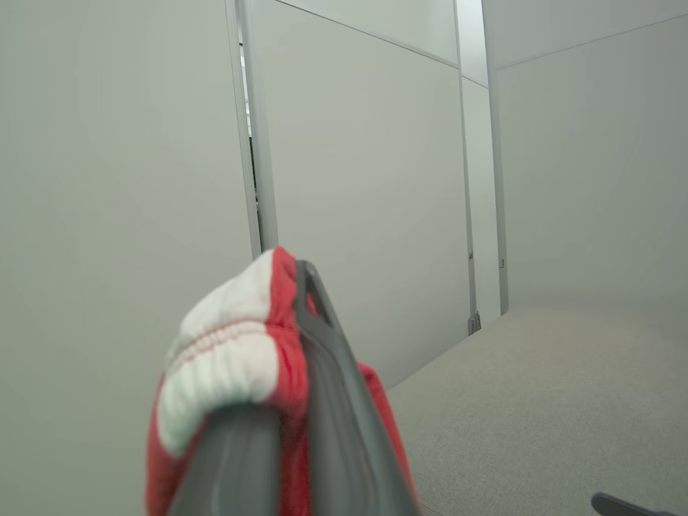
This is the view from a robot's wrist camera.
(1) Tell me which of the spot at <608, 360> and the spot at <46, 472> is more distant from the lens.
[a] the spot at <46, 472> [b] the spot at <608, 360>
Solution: [b]
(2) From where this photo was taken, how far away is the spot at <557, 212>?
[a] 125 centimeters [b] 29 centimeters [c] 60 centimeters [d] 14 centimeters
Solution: [a]
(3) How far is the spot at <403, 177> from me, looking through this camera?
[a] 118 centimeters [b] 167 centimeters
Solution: [a]
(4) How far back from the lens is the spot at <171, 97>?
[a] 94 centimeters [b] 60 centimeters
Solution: [b]
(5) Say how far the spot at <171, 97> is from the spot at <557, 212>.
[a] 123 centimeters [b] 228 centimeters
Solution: [a]
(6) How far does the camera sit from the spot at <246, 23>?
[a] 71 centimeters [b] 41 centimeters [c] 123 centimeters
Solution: [a]
